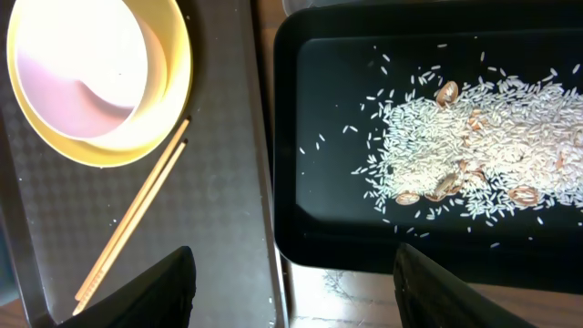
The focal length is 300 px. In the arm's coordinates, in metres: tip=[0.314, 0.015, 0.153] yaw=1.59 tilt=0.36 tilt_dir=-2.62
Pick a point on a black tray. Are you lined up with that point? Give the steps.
Black tray: at (328, 182)
Spot straight below the gripper: (324, 182)
Offset right in the picture ≈ 0.004 m
Offset up in the picture ≈ 0.001 m
Picture right, in the arm's axes = (cos(yaw), sin(yaw)) = (cos(1.59), sin(1.59)) = (-0.019, 1.000)
Picture up, in the arm's axes = (-sin(yaw), cos(yaw)) = (-1.000, -0.019)
Move = offset right × picture right + offset up × picture up = 0.004 × (-0.019, 1.000) + 0.001 × (-1.000, -0.019) = (-0.001, 0.004) m
New position = tip + move = (0.314, 0.015) + (-0.001, 0.004) = (0.313, 0.019) m
Distance to move = √((-0.001)² + 0.004²) = 0.004 m
Lined up (within 0.02 m)? 0.004 < 0.02, so yes
